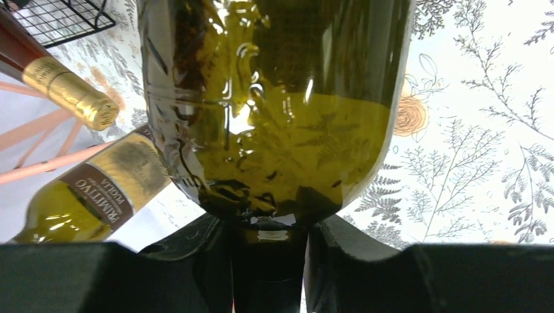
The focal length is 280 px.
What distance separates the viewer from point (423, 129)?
0.246 meters

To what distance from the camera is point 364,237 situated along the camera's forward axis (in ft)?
0.269

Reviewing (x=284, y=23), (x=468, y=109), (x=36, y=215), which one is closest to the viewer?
(x=284, y=23)

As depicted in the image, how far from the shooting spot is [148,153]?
0.294 m

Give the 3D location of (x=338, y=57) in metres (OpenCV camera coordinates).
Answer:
(0.014, -0.023, 0.064)

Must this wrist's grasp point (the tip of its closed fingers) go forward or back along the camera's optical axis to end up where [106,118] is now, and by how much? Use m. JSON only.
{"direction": "forward", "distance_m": 0.075}

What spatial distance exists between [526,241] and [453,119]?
0.145m

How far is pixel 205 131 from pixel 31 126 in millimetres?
473

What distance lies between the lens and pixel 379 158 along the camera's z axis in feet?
0.269

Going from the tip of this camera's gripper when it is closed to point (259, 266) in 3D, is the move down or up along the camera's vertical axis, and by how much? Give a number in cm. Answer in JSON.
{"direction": "down", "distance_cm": 1.9}

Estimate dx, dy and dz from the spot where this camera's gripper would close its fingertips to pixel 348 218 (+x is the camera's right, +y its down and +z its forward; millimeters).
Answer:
(91, 56, 207)

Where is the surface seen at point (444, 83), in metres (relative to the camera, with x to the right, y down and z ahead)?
(0.129, -0.059, 0.217)

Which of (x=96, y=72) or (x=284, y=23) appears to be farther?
(x=96, y=72)

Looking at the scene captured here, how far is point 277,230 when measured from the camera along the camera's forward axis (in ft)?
0.286

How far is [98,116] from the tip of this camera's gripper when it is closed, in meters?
0.161

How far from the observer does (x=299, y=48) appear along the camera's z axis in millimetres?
62

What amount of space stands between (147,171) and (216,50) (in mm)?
259

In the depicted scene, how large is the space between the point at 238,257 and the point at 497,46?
21.7 cm

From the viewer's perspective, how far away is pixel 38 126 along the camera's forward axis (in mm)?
407

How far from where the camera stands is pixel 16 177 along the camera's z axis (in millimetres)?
334

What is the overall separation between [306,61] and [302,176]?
2.8cm

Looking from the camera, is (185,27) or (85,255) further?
(185,27)

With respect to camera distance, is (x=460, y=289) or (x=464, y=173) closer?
(x=460, y=289)

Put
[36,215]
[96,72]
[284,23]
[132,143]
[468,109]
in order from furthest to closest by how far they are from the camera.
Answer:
[96,72], [132,143], [36,215], [468,109], [284,23]

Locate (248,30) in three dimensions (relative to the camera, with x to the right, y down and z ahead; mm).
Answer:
(-6, -28, 61)

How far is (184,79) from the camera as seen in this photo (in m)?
0.068

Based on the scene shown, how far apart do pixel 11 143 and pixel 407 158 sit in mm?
506
